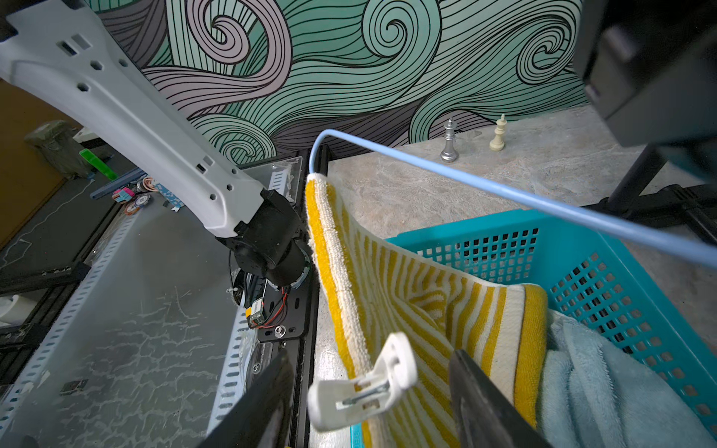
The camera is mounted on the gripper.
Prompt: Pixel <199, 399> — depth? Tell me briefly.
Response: Pixel <199, 399> sits about 33.3cm away.

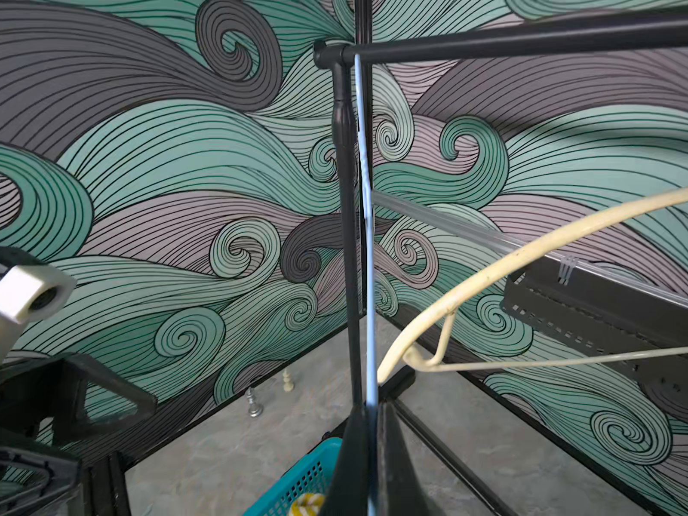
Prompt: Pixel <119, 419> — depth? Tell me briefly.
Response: Pixel <119, 419> sits about 26.0cm away.

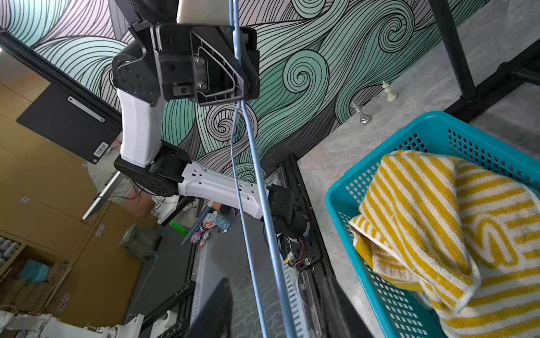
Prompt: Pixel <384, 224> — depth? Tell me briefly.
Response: Pixel <384, 224> sits about 33.9cm away.

